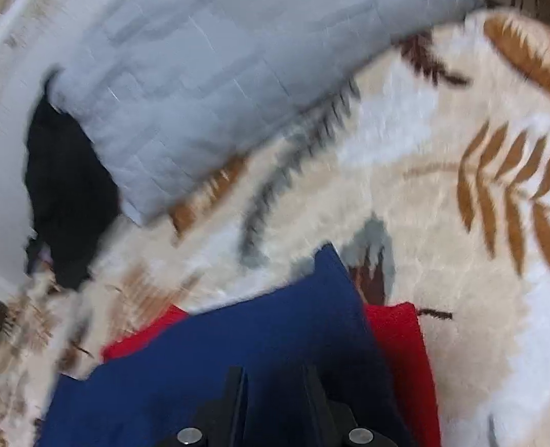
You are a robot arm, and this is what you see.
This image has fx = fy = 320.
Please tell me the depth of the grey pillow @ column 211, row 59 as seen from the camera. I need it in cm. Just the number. 31.6
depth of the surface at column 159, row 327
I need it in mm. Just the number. 230
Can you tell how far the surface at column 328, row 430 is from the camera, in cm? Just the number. 6.8
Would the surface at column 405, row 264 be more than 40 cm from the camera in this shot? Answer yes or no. No
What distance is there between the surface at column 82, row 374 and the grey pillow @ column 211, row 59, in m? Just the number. 0.410
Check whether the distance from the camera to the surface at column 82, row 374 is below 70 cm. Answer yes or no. Yes
